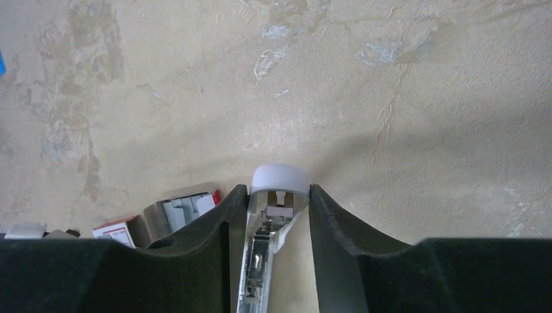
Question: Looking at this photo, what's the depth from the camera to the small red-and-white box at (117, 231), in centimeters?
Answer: About 30 cm.

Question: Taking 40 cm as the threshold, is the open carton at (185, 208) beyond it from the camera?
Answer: no

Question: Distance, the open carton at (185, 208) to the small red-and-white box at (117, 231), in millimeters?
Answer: My estimate is 99 mm.

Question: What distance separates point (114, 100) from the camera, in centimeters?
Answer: 28 cm from the camera.

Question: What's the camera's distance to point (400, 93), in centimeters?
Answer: Maybe 17 cm.

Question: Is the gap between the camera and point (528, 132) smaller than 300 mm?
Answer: yes

